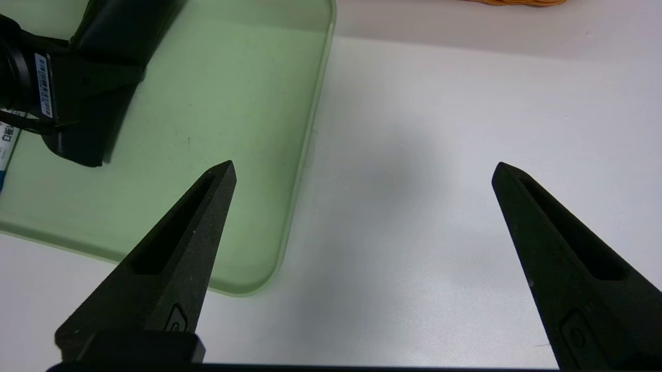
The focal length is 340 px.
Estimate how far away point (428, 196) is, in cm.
25.6
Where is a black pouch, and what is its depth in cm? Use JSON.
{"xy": [124, 26], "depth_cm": 27.1}
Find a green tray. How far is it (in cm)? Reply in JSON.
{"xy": [304, 129], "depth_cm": 27.7}
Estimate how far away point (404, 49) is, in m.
0.275
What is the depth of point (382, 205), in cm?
26.1
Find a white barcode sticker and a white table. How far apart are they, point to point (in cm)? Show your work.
White barcode sticker: pixel (43, 86), depth: about 22.9 cm
White table: pixel (439, 155), depth: about 25.9 cm
Difference in the image plane: about 28.6 cm
Depth difference = 25.9 - 22.9 = 3.0 cm
Straight-line distance = sqrt(difference in the image plane^2 + depth difference^2) = sqrt(28.6^2 + 3.0^2) = 28.8 cm
